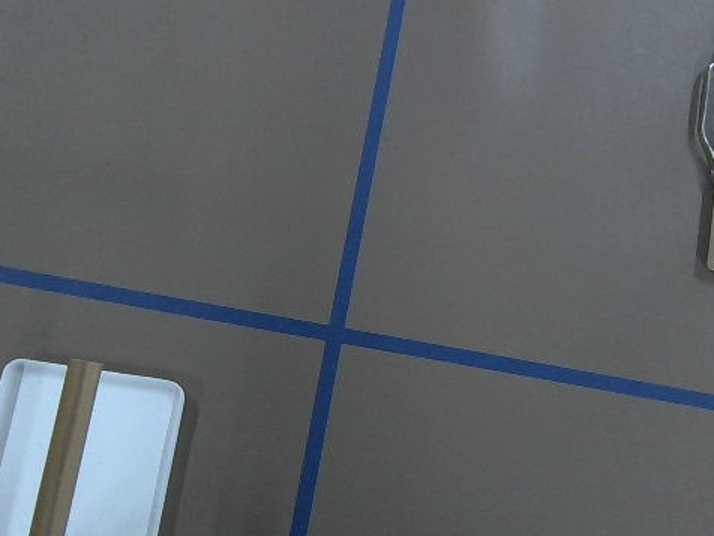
- Estimate the camera's range to the spot at (525,240). Measure in centimeters. No need to be exact.
- 46 cm
- Give me the range from the camera to the spot at (599,449). Measure in centimeters. No need to be exact.
- 43 cm
- Is the spot at (485,535) out past 88 cm from the camera?
- No
- How long would a straight line from the spot at (348,108) to the spot at (525,240) be in centimeters? No need to be exact.
- 15 cm
- Which has the larger depth value, the spot at (645,96) or the spot at (137,518)?
- The spot at (645,96)
- the camera and the spot at (348,108) more than 29 cm apart?
- Yes
- How far is the spot at (411,292) from where the picture was taken in centimeters? No need to be exact.
- 45 cm
